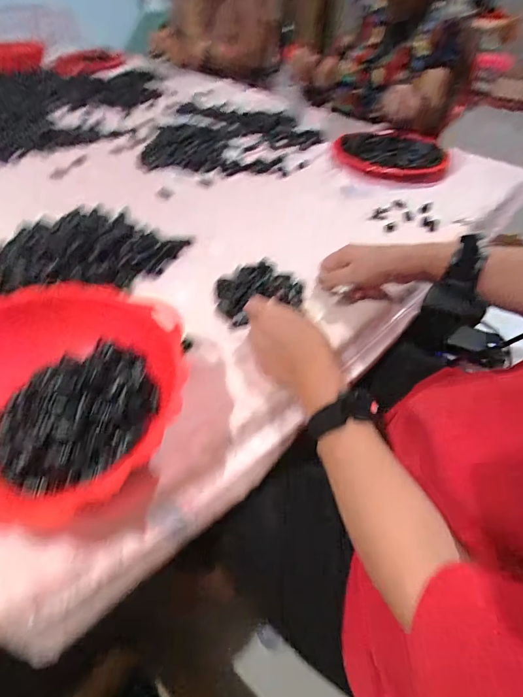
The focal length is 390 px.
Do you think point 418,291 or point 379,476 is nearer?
point 379,476

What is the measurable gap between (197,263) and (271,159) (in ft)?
1.428

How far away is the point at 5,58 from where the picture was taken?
4.234ft

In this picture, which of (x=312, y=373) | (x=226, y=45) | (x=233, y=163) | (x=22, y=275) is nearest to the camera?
(x=312, y=373)

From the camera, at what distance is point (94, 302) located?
1.362 feet

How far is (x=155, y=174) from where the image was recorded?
822 millimetres

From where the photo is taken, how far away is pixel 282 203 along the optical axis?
0.828 m

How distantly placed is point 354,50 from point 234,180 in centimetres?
78.6

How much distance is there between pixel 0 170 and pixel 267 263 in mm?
656

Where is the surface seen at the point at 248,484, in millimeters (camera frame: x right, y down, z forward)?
(-13, 134, 385)

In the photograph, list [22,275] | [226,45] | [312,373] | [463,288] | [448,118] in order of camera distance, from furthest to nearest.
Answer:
1. [226,45]
2. [448,118]
3. [22,275]
4. [463,288]
5. [312,373]

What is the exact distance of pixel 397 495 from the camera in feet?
1.041

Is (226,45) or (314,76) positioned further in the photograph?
(226,45)

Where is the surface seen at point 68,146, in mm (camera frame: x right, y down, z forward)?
(-442, -465, 899)

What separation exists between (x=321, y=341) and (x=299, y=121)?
0.867 m

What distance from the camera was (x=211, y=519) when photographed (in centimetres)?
36.6

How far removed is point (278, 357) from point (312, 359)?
0.038 meters

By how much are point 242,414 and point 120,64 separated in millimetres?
1426

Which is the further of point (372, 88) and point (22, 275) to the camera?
point (372, 88)

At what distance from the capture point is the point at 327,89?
1249 mm

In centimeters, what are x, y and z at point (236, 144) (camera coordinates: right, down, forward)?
(-6.1, -50.9, 97.5)

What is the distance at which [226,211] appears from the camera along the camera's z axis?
0.819m

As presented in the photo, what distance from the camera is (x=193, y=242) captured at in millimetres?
649
